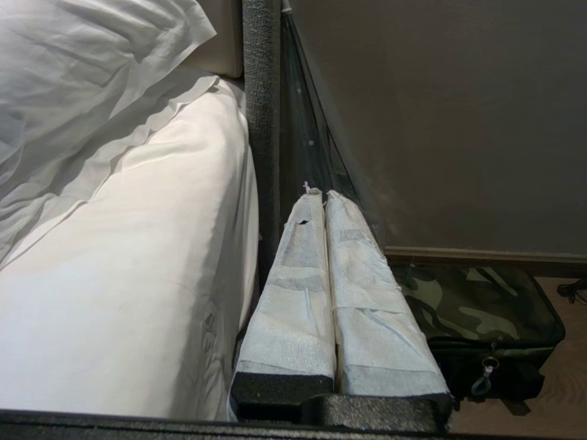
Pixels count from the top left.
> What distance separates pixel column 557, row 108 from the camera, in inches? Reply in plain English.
Along the camera's viewing axis, pixel column 557, row 108 is 32.8 in out.
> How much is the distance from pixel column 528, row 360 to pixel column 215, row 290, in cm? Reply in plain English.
The estimated distance from pixel column 215, row 290 to pixel column 528, row 360 is 68.4 cm.
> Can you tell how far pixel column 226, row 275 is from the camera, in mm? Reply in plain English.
The range from the camera to pixel column 226, row 275 is 421 mm.
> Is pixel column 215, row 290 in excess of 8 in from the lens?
Yes
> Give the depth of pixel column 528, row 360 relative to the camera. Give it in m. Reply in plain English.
From the viewpoint of this photo, pixel column 528, row 360 is 0.765 m away.
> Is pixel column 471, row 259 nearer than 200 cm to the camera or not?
Yes
